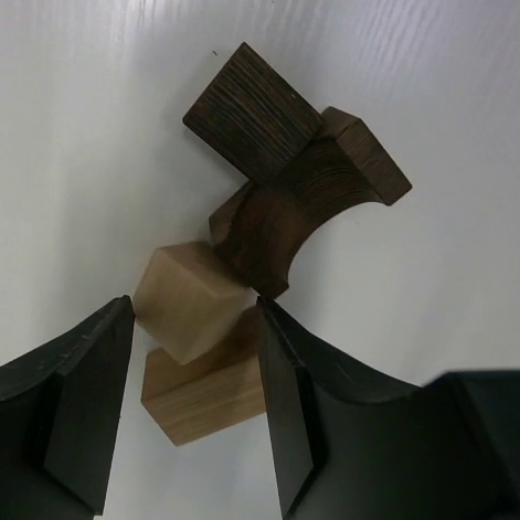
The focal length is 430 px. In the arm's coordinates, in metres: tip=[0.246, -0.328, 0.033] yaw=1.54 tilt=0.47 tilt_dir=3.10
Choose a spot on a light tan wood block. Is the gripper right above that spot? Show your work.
Light tan wood block: pixel (197, 399)
Going straight down, the gripper lands at: (192, 309)
Error right in the image ≈ 0.001 m
Error up in the image ≈ -0.040 m
Image right, in the arm's axes = (cos(yaw), sin(yaw)) = (cos(1.54), sin(1.54)) = (0.031, 1.000)
Image up, in the arm's axes = (-sin(yaw), cos(yaw)) = (-1.000, 0.031)
Move = error right · image right + error up · image up = 0.001 · (0.031, 1.000) + (-0.040) · (-1.000, 0.031) = (0.040, 0.000) m
Goal = tip + move = (0.246, -0.328) + (0.040, 0.000) = (0.286, -0.328) m
Distance to move = √(0.040² + 0.000²) = 0.040 m
Lined up (within 0.02 m)? 0.040 ≥ 0.02, so no
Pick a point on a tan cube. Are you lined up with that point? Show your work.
Tan cube: pixel (189, 299)
Going straight down, the gripper lands at: (192, 309)
Error right in the image ≈ 0.000 m
Error up in the image ≈ 0.008 m
Image right, in the arm's axes = (cos(yaw), sin(yaw)) = (cos(1.54), sin(1.54)) = (0.031, 1.000)
Image up, in the arm's axes = (-sin(yaw), cos(yaw)) = (-1.000, 0.031)
Move = error right · image right + error up · image up = 0.000 · (0.031, 1.000) + 0.008 · (-1.000, 0.031) = (-0.008, 0.000) m
Goal = tip + move = (0.246, -0.328) + (-0.008, 0.000) = (0.238, -0.328) m
Distance to move = √((-0.008)² + 0.000²) = 0.008 m
Lined up (within 0.02 m)? 0.008 < 0.02, so yes
